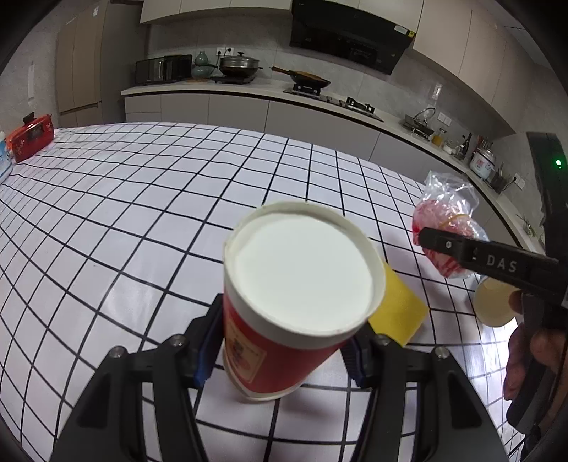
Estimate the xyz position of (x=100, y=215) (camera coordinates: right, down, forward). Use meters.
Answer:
(-0.183, -0.028, 0.169)

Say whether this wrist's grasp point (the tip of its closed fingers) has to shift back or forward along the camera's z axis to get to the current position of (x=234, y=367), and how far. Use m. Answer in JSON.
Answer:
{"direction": "back", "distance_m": 0.035}

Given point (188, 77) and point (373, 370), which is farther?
point (188, 77)

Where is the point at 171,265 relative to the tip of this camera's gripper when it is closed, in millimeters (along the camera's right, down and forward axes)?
(-80, -18, 21)

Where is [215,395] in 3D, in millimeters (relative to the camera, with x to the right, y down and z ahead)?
(-35, 87, 98)

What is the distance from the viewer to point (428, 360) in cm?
6.1

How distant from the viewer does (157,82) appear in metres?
1.208

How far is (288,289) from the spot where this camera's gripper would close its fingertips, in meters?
0.071

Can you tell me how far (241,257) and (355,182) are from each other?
0.909ft

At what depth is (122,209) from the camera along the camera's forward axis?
7.09 inches

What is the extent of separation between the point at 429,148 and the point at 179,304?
5.673 ft

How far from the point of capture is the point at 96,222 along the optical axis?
0.162m

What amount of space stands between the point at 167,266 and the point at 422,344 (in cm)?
21.8

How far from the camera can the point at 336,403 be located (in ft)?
0.339

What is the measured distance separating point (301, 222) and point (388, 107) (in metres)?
2.058

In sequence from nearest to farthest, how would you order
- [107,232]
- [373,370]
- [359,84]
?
[373,370]
[107,232]
[359,84]

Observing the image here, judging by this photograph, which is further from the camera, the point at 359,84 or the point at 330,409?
the point at 359,84

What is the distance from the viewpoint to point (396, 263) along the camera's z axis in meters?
0.197

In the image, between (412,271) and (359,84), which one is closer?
(412,271)

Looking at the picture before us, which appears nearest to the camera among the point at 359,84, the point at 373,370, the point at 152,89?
the point at 373,370

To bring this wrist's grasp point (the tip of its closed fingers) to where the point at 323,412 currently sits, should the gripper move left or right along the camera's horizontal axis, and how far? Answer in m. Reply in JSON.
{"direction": "right", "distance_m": 0.028}

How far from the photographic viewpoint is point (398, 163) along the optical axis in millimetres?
1311

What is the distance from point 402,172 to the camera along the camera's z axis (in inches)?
53.26

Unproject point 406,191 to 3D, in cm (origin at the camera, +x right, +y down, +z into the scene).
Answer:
(22.6, -9.1, 32.3)

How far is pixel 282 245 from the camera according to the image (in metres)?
0.074

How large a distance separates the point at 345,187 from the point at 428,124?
1971mm

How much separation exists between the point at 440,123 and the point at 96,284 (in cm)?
239.8
